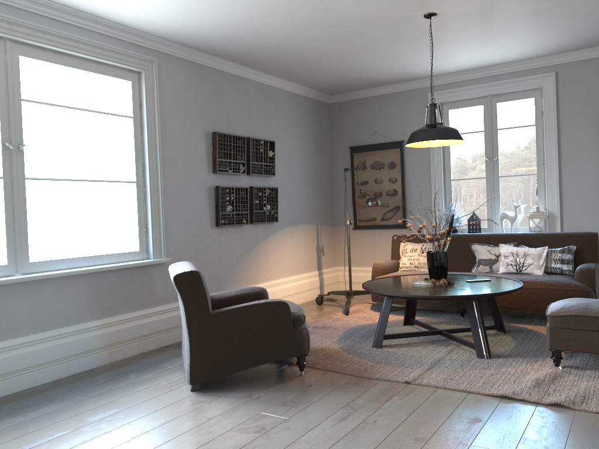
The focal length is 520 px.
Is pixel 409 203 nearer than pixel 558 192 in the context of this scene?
No

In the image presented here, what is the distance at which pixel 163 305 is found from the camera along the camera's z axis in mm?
4647

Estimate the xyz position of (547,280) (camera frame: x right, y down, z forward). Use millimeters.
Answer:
(2245, 541, 4689)

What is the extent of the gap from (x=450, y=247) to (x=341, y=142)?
225cm

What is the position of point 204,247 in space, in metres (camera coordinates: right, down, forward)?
(-0.94, 0.26, 5.12)

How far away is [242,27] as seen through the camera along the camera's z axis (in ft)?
14.5

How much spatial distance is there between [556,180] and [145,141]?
4.35 metres

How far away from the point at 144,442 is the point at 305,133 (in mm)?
4772

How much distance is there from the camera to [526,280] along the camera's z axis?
15.7ft

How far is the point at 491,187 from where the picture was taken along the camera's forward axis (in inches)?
243

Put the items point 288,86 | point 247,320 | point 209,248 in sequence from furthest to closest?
point 288,86 > point 209,248 > point 247,320

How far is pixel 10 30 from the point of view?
357 centimetres

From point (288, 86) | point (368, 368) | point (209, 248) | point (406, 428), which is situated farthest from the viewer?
point (288, 86)

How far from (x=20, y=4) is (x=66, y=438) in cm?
290

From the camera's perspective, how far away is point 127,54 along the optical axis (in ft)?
14.3

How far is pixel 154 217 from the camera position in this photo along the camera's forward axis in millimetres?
4578

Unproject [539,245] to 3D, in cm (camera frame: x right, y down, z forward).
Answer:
(245, 25, 530)

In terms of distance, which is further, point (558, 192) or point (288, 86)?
point (288, 86)

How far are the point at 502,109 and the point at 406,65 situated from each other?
129 centimetres

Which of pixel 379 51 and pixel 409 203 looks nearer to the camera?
pixel 379 51

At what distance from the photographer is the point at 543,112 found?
584 centimetres

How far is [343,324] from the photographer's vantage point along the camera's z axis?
4.98 metres

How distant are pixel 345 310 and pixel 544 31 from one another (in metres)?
3.39
